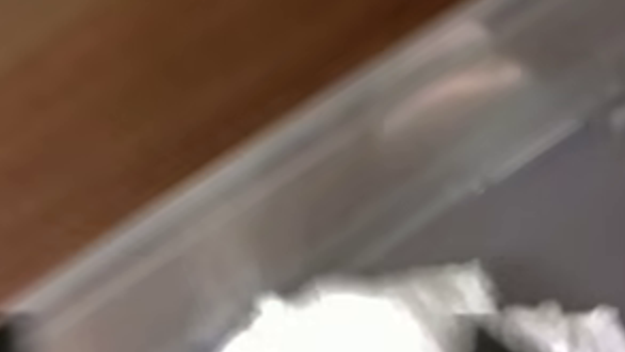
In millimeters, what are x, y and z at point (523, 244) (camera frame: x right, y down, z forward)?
(79, 25, 275)

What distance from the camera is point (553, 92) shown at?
27.2cm

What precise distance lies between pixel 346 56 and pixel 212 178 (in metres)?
0.15

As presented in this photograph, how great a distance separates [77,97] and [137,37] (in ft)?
0.15

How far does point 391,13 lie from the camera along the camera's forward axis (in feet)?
1.12

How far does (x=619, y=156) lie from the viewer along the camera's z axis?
279 mm

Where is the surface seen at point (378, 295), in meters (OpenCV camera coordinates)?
(0.019, 0.035, 0.215)

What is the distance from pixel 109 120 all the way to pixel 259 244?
0.14 m

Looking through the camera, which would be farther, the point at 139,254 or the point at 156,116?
the point at 156,116

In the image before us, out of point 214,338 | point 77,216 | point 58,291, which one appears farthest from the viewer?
point 77,216

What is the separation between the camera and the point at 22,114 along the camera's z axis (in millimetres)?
358

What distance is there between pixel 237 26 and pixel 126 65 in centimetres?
6.3

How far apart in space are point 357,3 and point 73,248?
0.599ft

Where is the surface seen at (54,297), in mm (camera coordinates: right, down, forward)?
(-74, 35, 196)

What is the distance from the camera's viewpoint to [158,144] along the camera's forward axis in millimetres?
333

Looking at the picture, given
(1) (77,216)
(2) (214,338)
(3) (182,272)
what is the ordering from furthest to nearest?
(1) (77,216) → (2) (214,338) → (3) (182,272)

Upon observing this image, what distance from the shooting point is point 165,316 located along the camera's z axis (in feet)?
0.81

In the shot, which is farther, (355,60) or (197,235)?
(355,60)

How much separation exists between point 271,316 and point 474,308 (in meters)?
0.06

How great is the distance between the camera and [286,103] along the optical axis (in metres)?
0.33

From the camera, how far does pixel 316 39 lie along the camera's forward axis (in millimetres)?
343

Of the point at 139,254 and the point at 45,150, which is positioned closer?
the point at 139,254

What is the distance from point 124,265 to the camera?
0.20 meters
